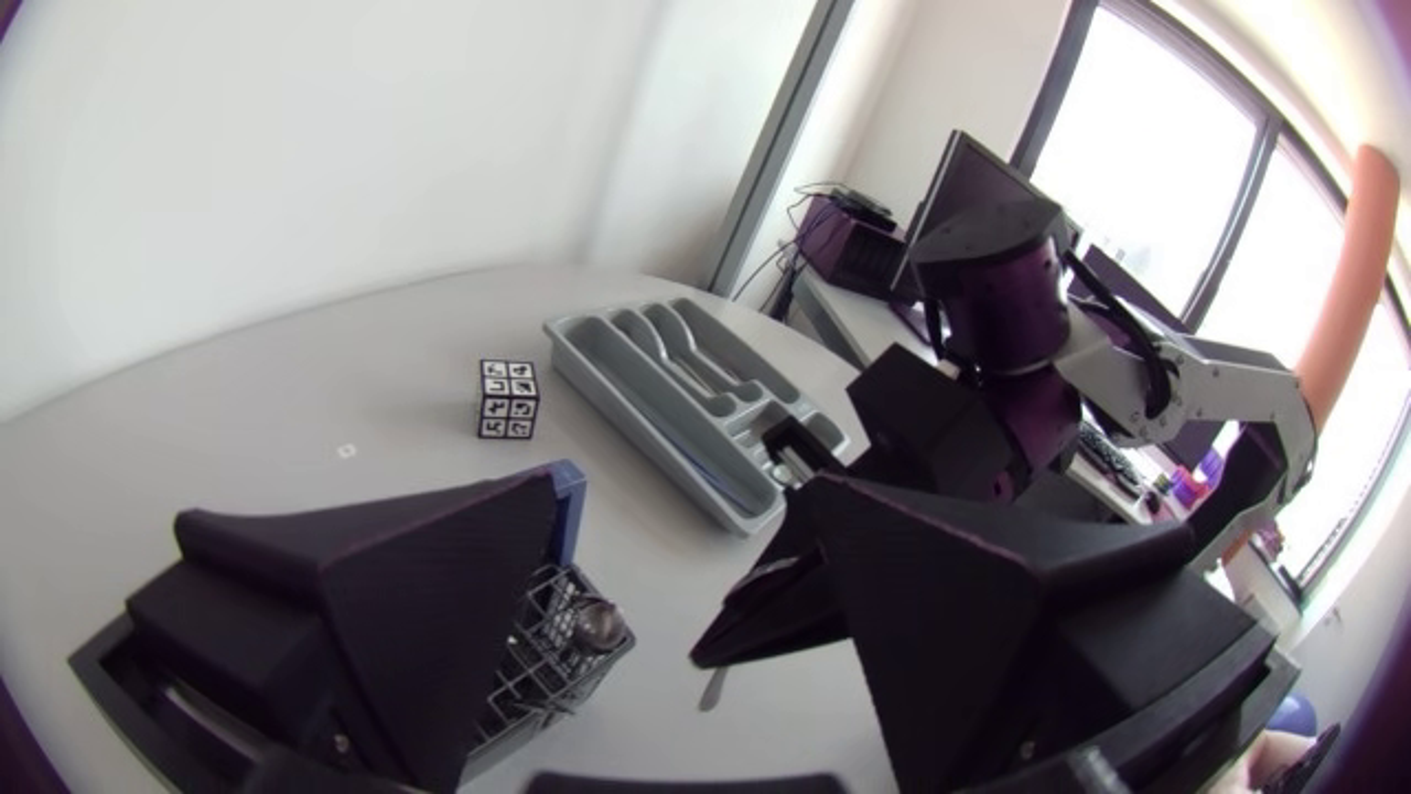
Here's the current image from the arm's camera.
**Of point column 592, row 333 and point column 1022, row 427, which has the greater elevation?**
point column 1022, row 427

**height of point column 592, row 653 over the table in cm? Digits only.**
12.2

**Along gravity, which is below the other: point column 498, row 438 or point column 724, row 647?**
point column 498, row 438

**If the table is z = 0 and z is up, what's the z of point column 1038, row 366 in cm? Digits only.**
35.0

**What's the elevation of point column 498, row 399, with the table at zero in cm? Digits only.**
5.6

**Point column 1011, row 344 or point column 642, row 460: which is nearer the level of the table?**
point column 642, row 460

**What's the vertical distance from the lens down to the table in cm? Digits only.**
38.8

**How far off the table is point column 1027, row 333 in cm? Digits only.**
35.9

